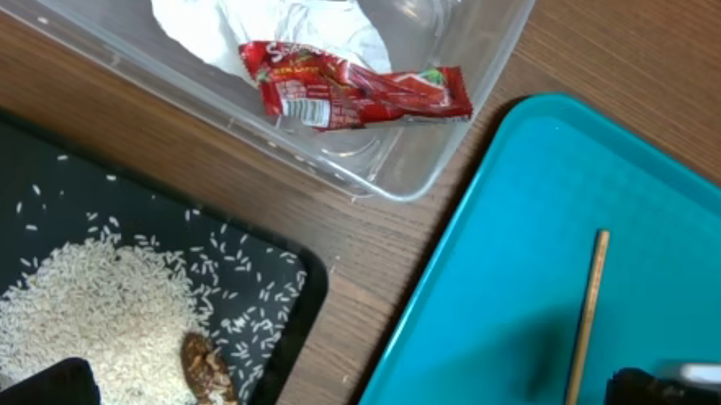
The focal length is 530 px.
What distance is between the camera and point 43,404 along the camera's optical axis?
0.08 meters

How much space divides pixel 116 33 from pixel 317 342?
0.25 meters

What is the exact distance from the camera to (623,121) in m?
0.43

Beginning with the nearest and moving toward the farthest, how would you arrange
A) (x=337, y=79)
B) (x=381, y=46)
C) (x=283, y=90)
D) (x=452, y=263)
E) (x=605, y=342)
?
1. (x=337, y=79)
2. (x=283, y=90)
3. (x=381, y=46)
4. (x=452, y=263)
5. (x=605, y=342)

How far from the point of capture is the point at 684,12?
17.34 inches

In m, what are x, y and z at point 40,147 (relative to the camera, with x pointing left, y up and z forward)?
(0.207, 0.035, 0.338)

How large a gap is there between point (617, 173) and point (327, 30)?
25.6cm

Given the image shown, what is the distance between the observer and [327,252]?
380 mm

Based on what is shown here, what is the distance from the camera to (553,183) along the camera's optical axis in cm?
41.3

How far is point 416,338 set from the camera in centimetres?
39.1

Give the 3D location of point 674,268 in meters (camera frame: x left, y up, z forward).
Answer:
(-0.257, -0.054, 0.436)

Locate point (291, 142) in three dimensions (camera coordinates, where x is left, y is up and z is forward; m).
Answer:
(0.046, 0.040, 0.353)

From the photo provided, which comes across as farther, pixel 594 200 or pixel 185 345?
pixel 594 200

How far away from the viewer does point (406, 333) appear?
387 mm

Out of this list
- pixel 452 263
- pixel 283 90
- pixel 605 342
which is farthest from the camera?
pixel 605 342

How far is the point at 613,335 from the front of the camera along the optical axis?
0.42 meters

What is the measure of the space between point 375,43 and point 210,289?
0.20 meters

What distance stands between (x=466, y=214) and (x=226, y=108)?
18.8 centimetres

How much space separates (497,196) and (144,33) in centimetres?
27.6

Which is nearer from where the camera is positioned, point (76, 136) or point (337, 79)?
point (337, 79)

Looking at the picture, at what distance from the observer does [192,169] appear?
1.181 feet

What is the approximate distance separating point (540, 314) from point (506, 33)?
22.2 centimetres
